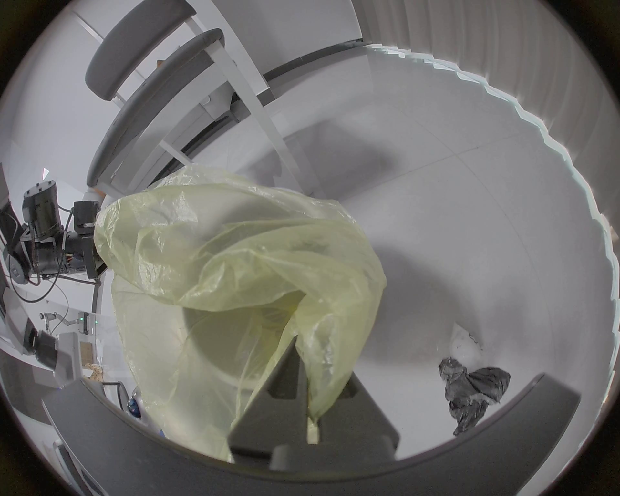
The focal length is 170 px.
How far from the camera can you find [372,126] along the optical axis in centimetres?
50.3

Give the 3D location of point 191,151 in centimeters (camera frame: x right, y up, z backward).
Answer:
(-102.3, 83.9, -114.4)

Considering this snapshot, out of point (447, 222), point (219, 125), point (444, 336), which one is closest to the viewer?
point (444, 336)

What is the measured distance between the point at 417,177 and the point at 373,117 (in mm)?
345

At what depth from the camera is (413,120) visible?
17.80 inches

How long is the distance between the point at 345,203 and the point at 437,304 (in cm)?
32.7

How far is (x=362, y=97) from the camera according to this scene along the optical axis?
1.948ft

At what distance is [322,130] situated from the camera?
1.907ft

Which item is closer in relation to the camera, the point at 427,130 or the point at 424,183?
the point at 424,183

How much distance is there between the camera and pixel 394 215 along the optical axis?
37.5 centimetres

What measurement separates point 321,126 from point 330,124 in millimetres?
37

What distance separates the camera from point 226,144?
87.1 centimetres

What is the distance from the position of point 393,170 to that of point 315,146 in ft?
0.989

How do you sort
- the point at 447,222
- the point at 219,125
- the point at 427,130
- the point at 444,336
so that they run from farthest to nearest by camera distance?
the point at 219,125, the point at 427,130, the point at 447,222, the point at 444,336

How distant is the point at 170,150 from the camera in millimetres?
463

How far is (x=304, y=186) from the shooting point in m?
0.454

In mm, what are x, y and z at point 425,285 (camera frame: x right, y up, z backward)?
(239, -77, -302)

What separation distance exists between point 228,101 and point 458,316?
1.449m

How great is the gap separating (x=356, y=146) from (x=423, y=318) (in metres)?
0.524

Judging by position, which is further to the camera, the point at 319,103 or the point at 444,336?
the point at 319,103

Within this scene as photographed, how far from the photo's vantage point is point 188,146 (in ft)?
3.595

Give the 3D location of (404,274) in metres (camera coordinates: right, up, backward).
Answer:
(0.202, -0.055, -0.325)
